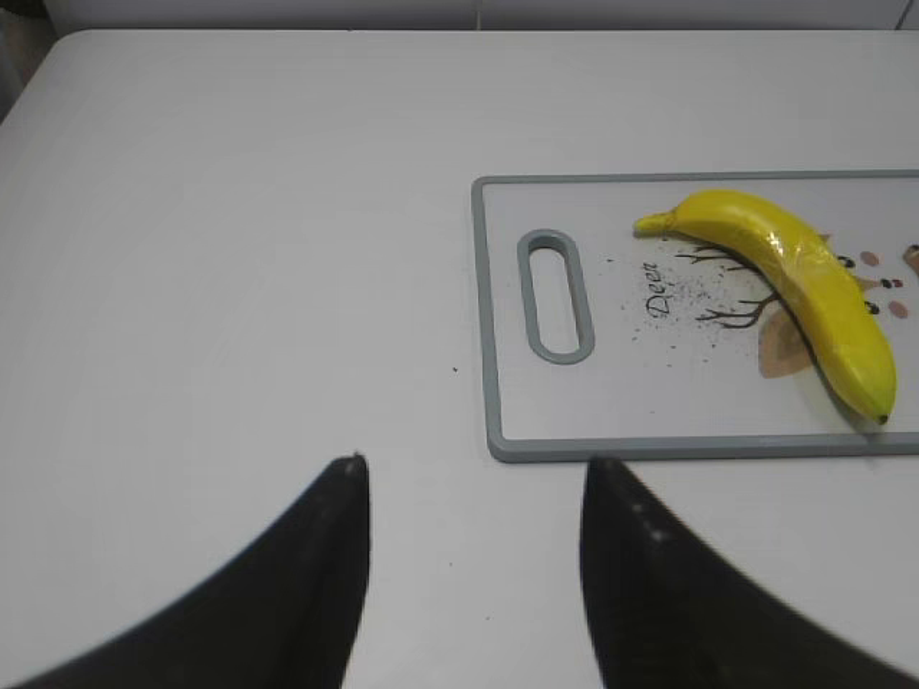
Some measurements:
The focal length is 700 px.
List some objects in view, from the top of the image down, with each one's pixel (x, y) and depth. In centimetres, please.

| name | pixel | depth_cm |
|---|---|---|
| yellow banana | [850, 349] | 37.8 |
| white cutting board | [674, 368] | 40.2 |

